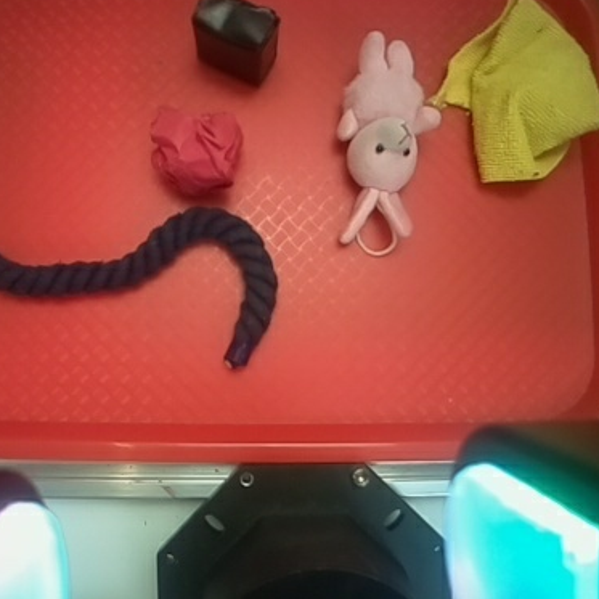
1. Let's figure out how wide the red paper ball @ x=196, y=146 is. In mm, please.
44 millimeters
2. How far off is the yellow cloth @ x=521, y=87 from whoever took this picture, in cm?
27.0 centimeters
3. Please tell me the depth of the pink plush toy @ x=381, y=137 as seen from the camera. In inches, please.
10.3 inches
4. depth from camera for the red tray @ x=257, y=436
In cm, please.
27.6 centimeters
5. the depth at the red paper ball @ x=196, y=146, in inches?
9.8 inches
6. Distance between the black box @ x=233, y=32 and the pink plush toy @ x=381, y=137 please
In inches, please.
3.5 inches
